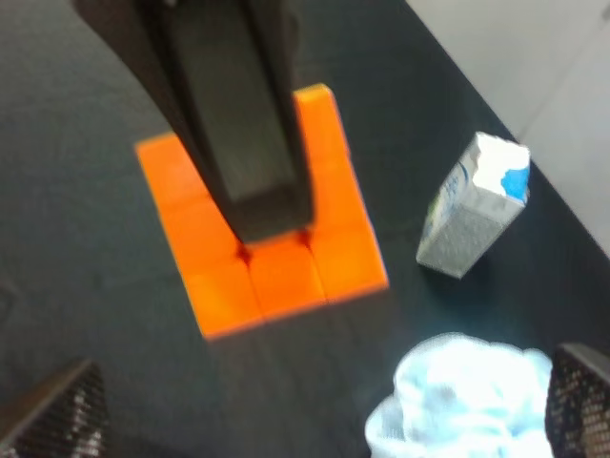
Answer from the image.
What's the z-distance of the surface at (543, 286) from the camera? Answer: 0.521 m
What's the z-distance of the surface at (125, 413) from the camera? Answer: 0.381 m
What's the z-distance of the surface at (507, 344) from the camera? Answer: 0.476 m
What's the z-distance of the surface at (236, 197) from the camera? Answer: 0.151 m
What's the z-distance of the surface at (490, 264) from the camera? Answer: 0.521 m
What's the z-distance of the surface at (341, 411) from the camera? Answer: 0.412 m
